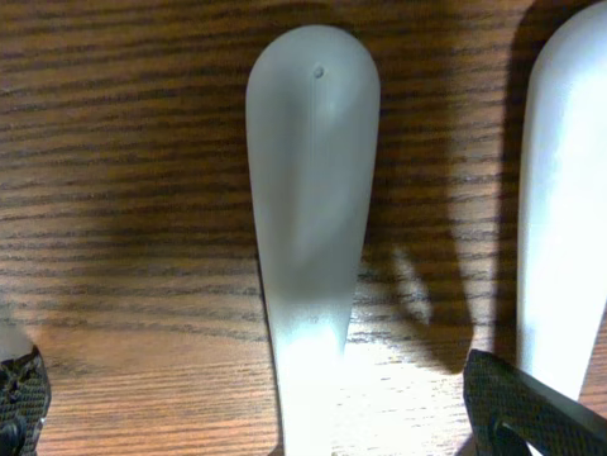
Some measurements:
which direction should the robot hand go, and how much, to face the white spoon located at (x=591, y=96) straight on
About 2.2in to the right and 2.5in up.
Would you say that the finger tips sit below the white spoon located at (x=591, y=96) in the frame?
Yes.
